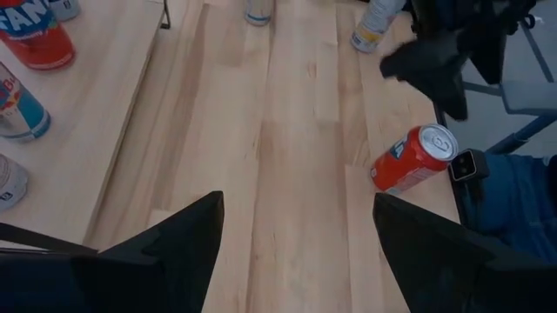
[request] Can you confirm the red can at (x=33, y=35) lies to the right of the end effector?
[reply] no
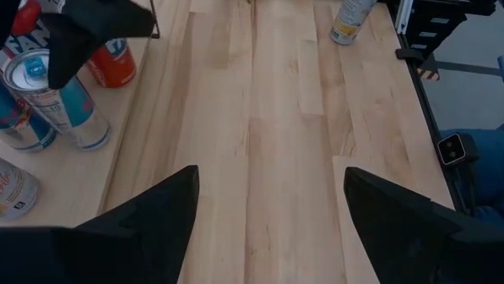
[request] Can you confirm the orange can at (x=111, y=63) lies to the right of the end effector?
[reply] no
